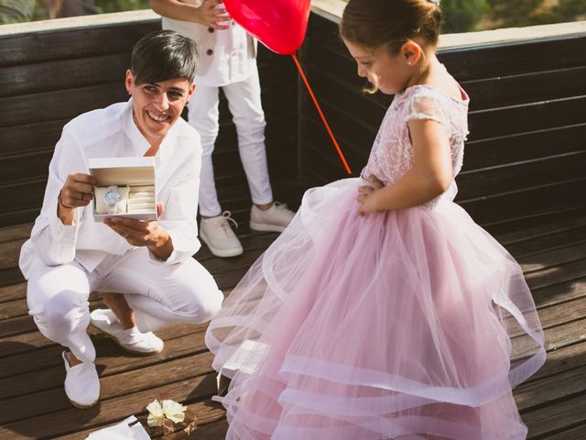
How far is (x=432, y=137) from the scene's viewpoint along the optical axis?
1925 mm

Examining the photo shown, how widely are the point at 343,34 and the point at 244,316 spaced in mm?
941

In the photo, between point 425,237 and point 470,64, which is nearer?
point 425,237

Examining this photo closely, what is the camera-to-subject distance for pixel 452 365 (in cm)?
213

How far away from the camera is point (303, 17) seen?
3010mm

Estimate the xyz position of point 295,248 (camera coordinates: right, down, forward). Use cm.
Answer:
(1, 8, 242)

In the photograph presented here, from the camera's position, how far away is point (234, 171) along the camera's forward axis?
13.2ft

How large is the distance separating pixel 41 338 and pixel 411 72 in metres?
1.74

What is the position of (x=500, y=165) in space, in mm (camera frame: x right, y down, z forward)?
(900, -236, 3633)

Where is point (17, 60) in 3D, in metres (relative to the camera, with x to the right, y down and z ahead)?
(-1.16, -0.67, 3.53)

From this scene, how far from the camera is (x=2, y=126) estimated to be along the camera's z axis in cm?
361

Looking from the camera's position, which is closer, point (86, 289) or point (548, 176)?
point (86, 289)

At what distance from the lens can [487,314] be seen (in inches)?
87.4

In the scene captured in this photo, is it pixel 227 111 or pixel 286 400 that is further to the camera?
pixel 227 111

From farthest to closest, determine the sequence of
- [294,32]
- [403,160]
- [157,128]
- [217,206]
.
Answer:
[217,206], [294,32], [157,128], [403,160]

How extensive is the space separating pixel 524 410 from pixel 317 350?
2.93 feet

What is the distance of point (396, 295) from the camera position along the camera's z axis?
2127 mm

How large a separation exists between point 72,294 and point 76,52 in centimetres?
145

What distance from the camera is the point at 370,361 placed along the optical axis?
2.14m

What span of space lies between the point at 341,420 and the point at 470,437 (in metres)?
0.36

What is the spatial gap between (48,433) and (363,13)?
1579 millimetres

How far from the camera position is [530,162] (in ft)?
12.1

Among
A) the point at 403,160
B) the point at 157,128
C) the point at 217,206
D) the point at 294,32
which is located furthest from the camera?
the point at 217,206
